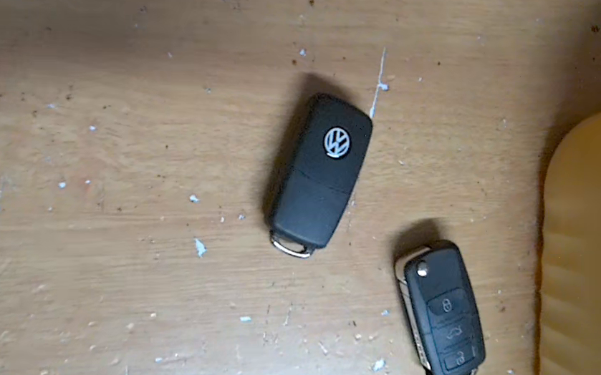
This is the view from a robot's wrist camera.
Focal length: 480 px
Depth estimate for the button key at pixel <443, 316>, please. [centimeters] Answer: approx. 24.1 cm
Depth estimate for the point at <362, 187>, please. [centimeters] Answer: approx. 24.1 cm
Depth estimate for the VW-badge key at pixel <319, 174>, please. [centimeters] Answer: approx. 21.5 cm
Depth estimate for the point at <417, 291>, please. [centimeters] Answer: approx. 23.7 cm
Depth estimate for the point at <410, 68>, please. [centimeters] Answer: approx. 24.7 cm
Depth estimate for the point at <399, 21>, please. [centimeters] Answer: approx. 24.3 cm
